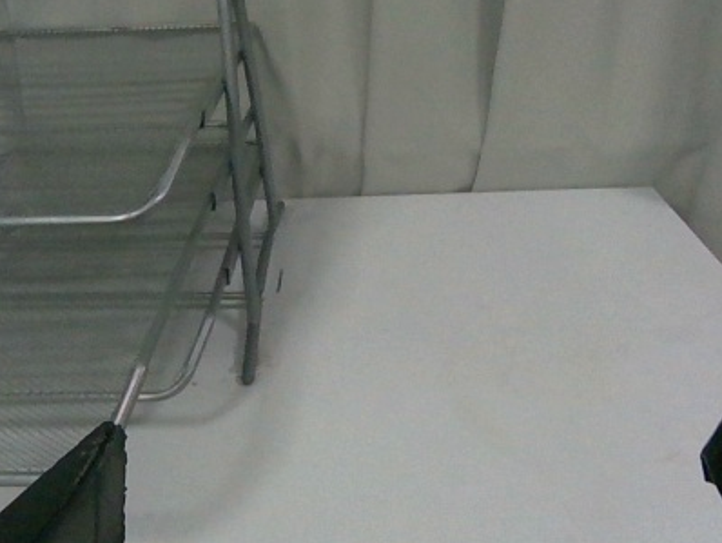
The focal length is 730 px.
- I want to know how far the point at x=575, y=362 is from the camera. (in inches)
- About 20.5 inches from the camera.
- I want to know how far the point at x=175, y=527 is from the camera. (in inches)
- About 15.9 inches from the camera.
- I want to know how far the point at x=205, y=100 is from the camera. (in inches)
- About 17.8 inches from the camera.
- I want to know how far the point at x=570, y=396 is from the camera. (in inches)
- About 19.4 inches from the camera.
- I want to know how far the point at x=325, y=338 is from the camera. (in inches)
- About 21.5 inches from the camera.
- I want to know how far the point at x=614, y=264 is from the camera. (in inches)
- About 24.8 inches from the camera.
